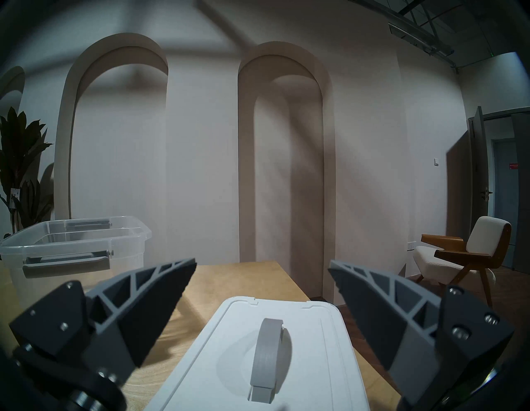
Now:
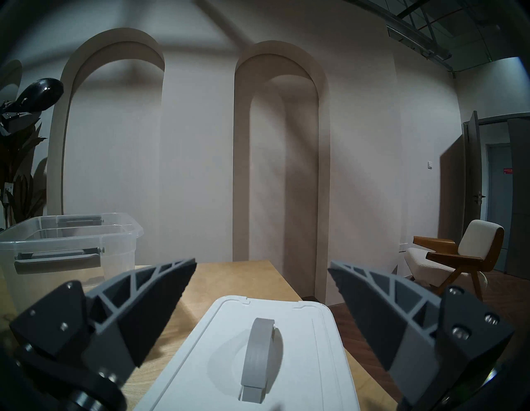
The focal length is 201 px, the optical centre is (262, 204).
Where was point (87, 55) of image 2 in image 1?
[90, 61]
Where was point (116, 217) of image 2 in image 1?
[124, 220]
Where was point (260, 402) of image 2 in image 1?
[269, 402]
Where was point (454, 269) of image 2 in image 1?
[462, 267]
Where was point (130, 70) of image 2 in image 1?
[133, 75]
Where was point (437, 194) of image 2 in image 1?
[445, 192]
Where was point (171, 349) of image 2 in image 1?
[181, 350]
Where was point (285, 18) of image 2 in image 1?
[287, 19]
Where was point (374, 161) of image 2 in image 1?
[380, 159]
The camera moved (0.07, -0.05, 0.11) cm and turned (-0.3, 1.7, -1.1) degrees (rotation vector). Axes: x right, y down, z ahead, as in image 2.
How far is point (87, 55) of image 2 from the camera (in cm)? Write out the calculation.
Match in image 1: (90, 61)
Lens distortion: too large to triangulate
Estimated depth ≈ 118.3 cm
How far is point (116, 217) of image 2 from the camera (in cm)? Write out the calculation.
Match in image 1: (124, 220)
Lens distortion: too large to triangulate
Estimated depth ≈ 42.4 cm
